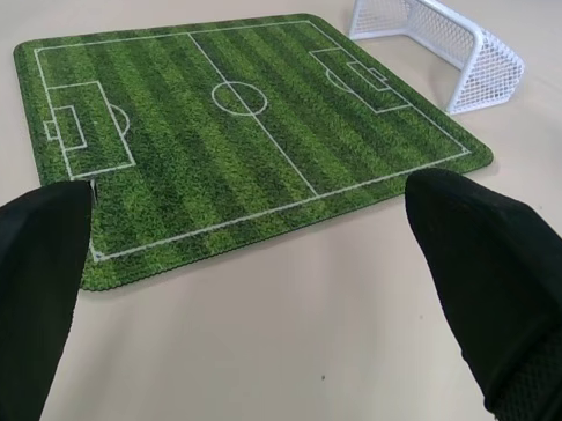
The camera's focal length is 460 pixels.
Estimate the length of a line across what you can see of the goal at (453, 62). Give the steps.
Real size ≈ 12.3 cm
Endpoints: (356, 1), (509, 98)
Size in pixels = √((509 - 356)² + (98 - 1)²) = 181 px
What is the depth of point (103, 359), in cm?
14.5
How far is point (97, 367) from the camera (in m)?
0.142
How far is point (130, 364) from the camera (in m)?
0.144
